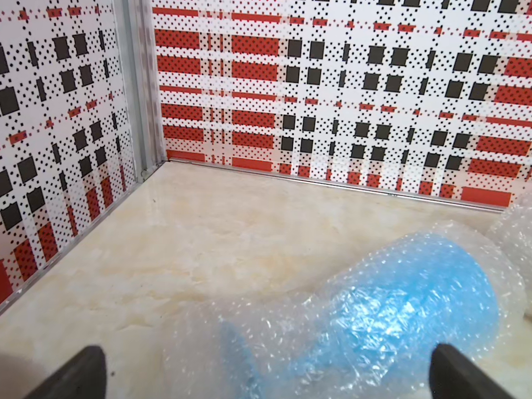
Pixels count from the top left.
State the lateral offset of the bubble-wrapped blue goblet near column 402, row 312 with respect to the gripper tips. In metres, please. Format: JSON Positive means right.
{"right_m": 0.083}
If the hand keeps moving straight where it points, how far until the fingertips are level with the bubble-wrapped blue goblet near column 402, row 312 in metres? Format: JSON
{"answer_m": 0.083}
